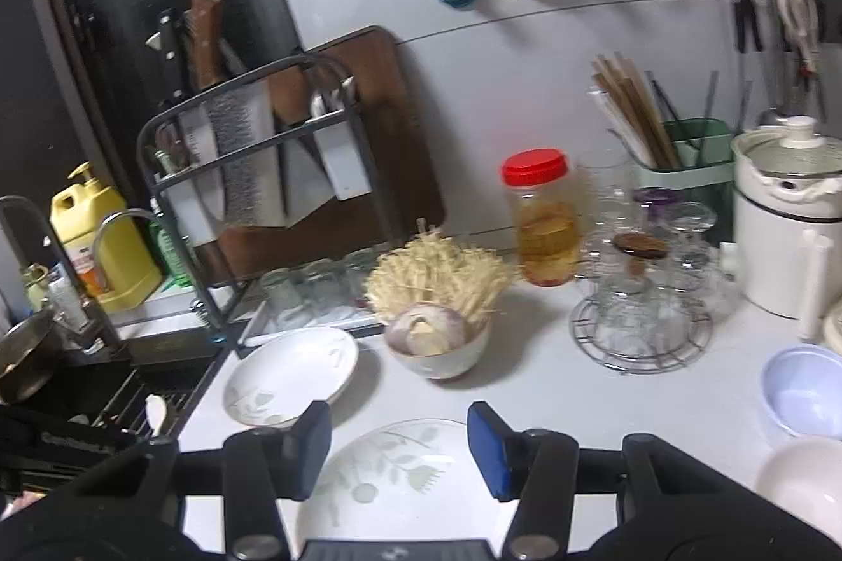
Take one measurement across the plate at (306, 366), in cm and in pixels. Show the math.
Physical span ~ 18.6 cm
Edges: (227, 411), (356, 342)
Span in the image = sqrt((356 - 227)**2 + (411 - 342)**2) = 146 px
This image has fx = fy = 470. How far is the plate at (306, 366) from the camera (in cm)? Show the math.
Distance = focal length * physical span / span in the image = 470 * 18.6 / 146 = 59.9 cm
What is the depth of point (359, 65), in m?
0.580
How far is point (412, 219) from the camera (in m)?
0.638
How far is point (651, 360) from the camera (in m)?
0.441
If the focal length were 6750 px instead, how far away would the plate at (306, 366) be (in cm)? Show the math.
Distance = focal length * physical span / span in the image = 6750 * 18.6 / 146 = 859.9 cm
